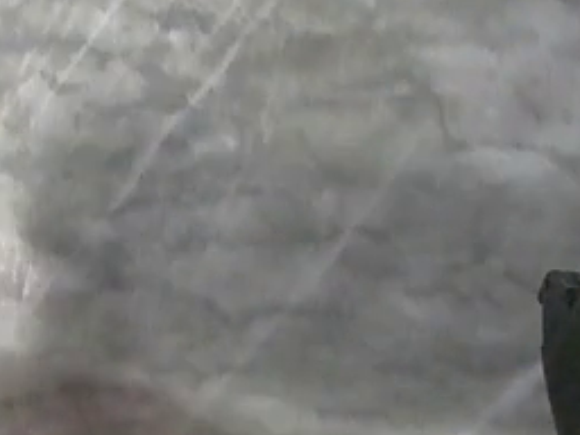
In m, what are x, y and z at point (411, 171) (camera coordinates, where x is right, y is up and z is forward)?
(0.020, 0.008, 0.163)

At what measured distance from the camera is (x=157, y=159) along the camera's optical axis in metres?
0.165

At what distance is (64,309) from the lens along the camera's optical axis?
173 mm

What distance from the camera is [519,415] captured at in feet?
0.570

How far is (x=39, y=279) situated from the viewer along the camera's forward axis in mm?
172

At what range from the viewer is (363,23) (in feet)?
0.513

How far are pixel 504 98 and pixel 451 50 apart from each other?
0.038ft

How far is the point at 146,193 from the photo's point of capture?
0.546ft

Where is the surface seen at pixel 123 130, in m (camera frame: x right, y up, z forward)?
(-0.028, 0.015, 0.164)

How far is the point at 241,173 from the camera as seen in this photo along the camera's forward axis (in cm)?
16.4

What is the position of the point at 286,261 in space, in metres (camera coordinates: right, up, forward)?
(-0.001, -0.007, 0.168)

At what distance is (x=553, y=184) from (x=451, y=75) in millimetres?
25

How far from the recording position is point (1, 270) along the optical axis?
0.172 m

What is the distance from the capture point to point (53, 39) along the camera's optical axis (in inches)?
6.30
